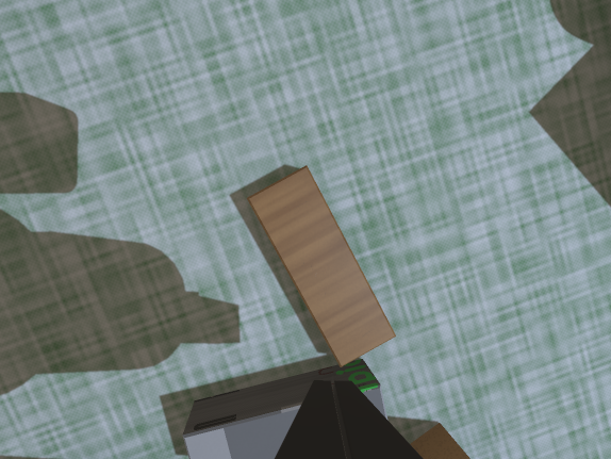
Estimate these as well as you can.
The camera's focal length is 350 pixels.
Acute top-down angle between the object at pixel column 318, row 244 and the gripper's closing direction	62°
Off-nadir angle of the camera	8°
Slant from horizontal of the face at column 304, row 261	0°
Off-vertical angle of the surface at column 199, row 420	0°
